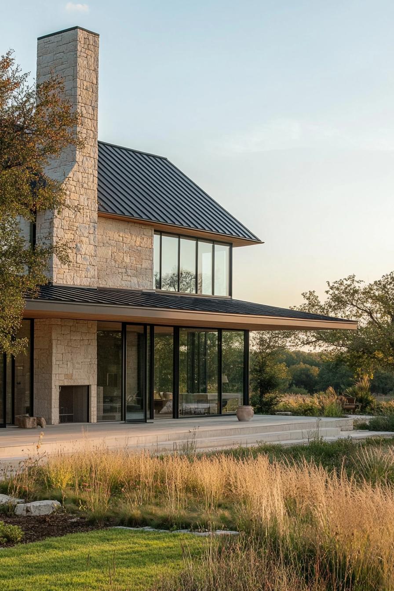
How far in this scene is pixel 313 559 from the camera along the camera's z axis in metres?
5.84

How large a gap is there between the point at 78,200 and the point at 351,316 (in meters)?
18.0

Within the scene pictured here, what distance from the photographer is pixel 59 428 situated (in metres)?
16.5

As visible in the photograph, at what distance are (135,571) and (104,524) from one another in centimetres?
209

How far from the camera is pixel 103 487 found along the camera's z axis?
887 cm

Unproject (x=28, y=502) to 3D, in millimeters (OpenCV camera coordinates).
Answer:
(-2110, 2601, 8531)

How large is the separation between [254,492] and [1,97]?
7.99m

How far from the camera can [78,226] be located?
60.5ft

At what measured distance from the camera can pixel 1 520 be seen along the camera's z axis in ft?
25.2

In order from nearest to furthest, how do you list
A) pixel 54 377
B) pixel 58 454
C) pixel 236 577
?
pixel 236 577
pixel 58 454
pixel 54 377

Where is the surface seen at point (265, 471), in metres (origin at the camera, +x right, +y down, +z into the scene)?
(0.88, 2.23, 8.65)

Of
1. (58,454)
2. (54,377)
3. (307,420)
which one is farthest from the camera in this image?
(307,420)

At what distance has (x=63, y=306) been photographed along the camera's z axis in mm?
14797

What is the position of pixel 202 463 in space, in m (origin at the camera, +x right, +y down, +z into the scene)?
(0.09, 2.43, 9.84)

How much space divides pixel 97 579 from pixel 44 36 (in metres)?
17.3

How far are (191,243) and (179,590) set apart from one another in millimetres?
17402

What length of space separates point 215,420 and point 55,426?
5012 millimetres

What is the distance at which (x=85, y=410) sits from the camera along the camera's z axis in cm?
1822

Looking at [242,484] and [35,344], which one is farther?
[35,344]

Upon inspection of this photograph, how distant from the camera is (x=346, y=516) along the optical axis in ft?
20.4

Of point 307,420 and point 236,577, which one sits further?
point 307,420

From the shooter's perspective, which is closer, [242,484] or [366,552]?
[366,552]

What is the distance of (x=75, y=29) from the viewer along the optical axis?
1883 cm
